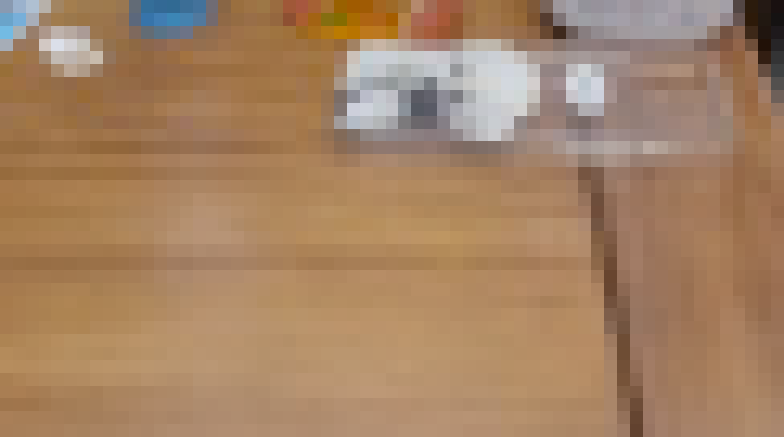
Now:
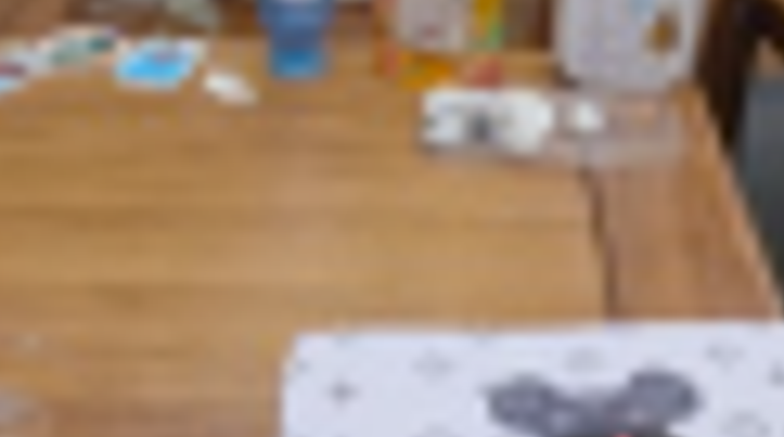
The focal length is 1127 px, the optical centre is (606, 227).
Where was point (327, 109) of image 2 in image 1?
[204, 80]
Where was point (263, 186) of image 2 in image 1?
[87, 206]
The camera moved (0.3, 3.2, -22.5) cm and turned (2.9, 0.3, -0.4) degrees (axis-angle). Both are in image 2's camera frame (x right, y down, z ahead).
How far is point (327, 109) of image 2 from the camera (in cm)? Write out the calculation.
Same point in image 1: (204, 80)
Lens distortion: too large to triangulate
Depth ≈ 66.1 cm
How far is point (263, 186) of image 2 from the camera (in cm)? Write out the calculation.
Same point in image 1: (87, 206)
Lens distortion: too large to triangulate
Depth ≈ 58.6 cm
